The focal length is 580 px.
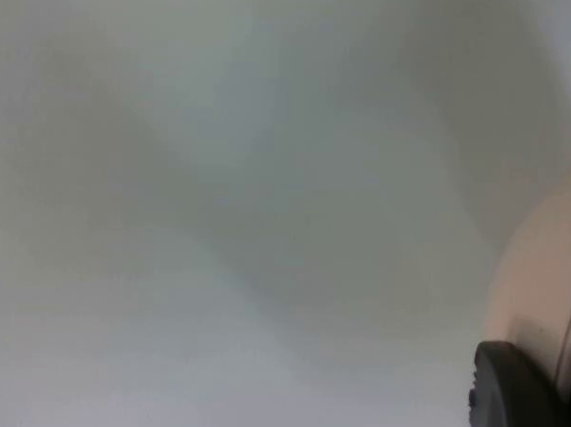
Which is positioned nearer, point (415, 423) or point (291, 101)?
point (291, 101)

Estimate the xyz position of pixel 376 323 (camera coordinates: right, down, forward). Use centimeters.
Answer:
(3.7, 4.6, 23.8)

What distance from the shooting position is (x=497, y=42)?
22.8cm

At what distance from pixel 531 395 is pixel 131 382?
0.177 m

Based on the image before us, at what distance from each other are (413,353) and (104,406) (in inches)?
5.02

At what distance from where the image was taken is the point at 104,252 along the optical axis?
224 mm

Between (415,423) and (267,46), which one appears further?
(415,423)

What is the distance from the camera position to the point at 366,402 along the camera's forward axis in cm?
24.3

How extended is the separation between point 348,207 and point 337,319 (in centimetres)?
4.6

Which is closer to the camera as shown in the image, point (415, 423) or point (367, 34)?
point (367, 34)

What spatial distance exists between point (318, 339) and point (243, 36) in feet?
0.405

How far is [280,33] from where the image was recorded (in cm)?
22.0

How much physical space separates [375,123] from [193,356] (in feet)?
0.386

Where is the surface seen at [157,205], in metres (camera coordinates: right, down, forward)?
(-0.049, -0.003, 0.224)

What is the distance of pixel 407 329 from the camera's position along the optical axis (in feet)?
0.788

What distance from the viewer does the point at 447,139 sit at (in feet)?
0.759

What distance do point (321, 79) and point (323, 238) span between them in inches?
2.44

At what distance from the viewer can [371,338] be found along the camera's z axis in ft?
0.785

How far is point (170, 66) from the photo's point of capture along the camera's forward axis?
218 mm

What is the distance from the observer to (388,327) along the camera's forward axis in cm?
23.9

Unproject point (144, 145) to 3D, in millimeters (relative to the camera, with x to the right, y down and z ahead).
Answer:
(-53, -26, 221)
